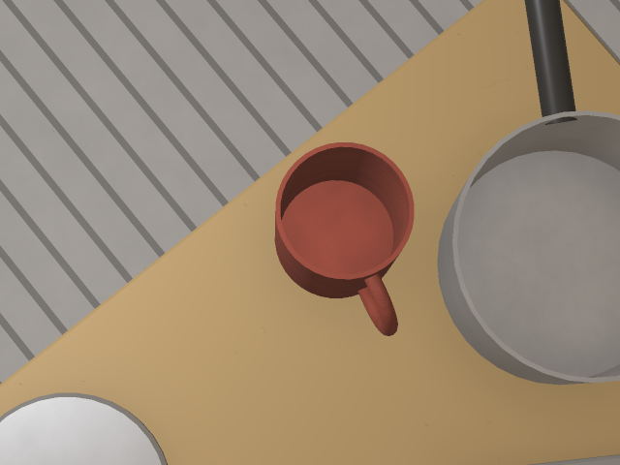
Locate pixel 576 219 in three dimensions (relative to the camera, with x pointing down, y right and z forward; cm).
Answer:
(-0.9, 18.4, 90.6)

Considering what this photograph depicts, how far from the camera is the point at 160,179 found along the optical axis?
153.6cm

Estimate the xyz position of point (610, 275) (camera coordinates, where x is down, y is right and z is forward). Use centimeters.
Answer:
(3.0, 20.6, 90.1)

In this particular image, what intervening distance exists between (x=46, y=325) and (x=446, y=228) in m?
0.757

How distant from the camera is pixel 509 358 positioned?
0.820 metres

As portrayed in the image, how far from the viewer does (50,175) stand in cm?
153.2

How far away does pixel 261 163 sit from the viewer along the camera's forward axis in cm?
154.2

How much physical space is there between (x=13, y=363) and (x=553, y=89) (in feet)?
2.847

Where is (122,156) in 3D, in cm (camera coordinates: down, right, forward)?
(-8.9, -22.0, 153.8)

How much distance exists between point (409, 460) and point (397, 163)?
0.204 m

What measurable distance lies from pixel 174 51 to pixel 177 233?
0.719 ft

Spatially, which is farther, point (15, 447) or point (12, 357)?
point (12, 357)

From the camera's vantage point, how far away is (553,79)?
82.3cm

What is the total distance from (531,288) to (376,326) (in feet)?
0.387

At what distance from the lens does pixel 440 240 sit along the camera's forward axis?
895 millimetres

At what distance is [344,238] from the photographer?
2.950ft

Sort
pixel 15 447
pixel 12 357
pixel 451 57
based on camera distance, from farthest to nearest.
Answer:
pixel 12 357 > pixel 451 57 > pixel 15 447

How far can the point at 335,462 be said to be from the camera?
0.880 m

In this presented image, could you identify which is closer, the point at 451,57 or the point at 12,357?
the point at 451,57

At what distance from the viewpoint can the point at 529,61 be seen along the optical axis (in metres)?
0.927

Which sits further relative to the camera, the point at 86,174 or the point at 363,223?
the point at 86,174

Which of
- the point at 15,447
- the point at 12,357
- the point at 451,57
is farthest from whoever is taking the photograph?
the point at 12,357

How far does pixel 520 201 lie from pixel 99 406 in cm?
31.8
